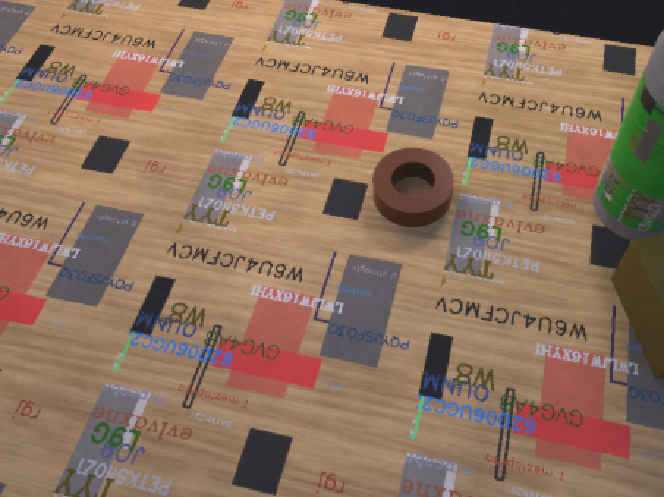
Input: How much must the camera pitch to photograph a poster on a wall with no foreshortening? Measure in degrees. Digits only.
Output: 59
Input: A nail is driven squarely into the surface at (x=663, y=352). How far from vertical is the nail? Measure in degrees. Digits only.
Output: 90
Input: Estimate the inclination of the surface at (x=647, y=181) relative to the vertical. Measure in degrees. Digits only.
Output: 0
